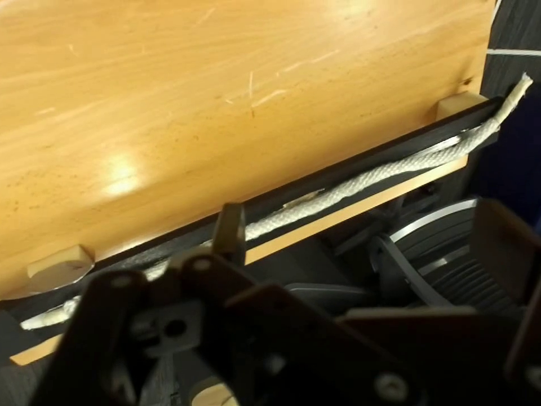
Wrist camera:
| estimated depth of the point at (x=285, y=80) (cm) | 45 |
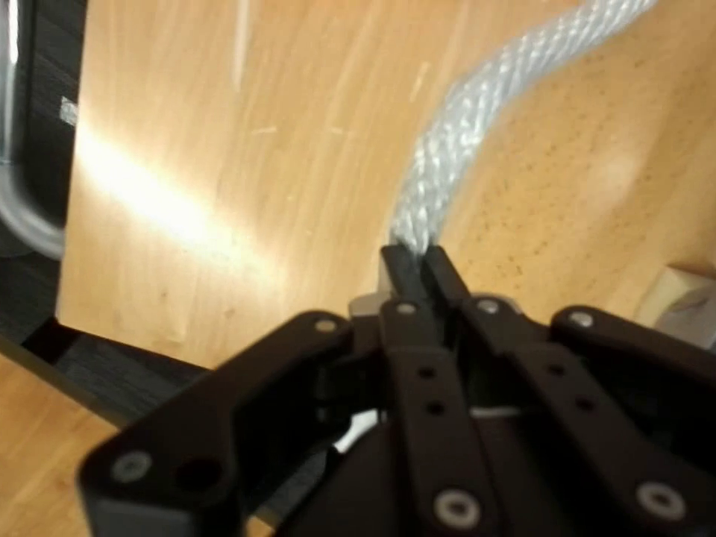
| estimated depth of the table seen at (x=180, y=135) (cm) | 29 |
